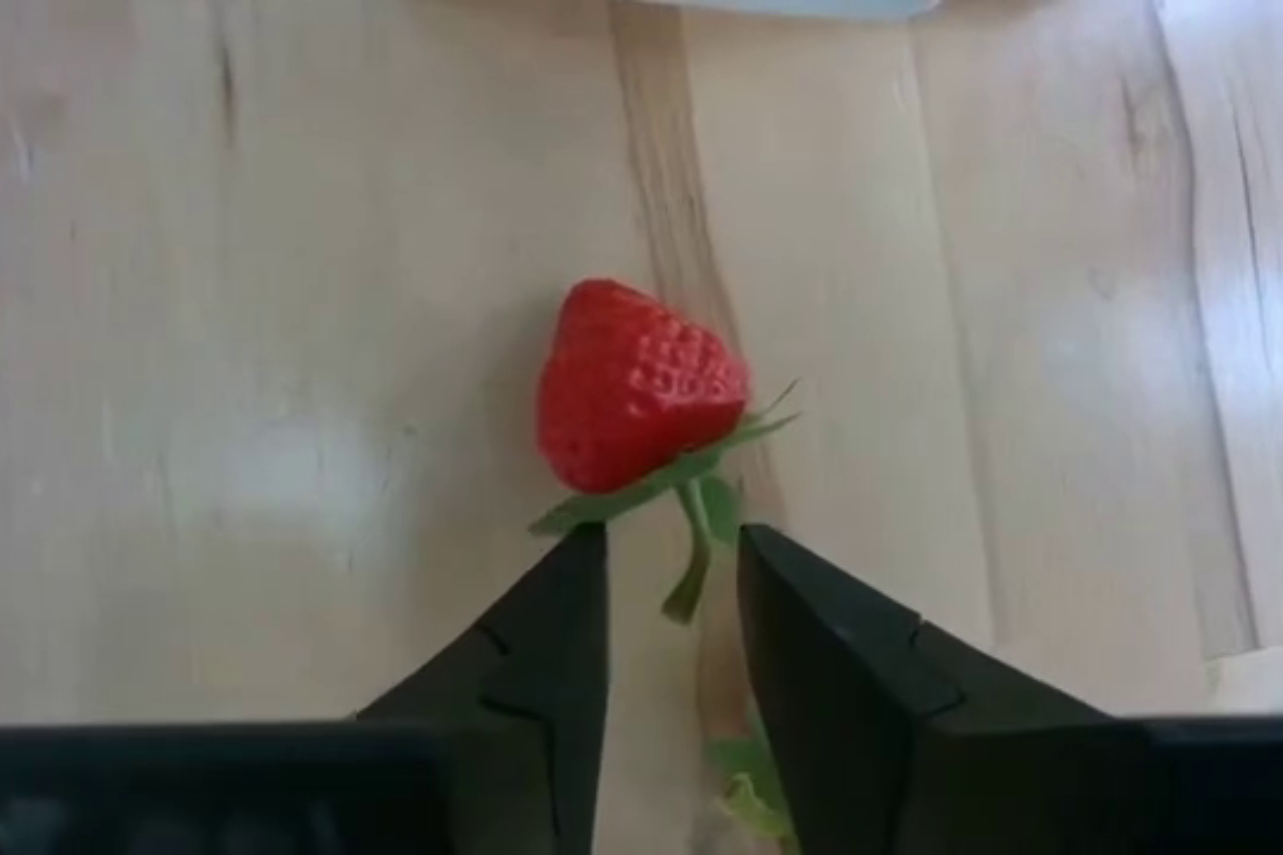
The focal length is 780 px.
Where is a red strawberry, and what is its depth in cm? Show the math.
Pixel: (647, 381)
Endpoints: (587, 492), (676, 313)
Span in the image = √((676 − 587)² + (492 − 313)²) = 200 px
True span ≈ 2.9 cm
Depth = focal length × true span / span in the image = 780 × 2.9 / 200 = 11.3 cm
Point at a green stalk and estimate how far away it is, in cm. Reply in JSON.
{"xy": [683, 602], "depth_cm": 13.1}
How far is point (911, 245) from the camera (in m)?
0.138
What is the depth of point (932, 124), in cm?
14.0
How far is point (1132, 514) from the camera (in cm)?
14.5
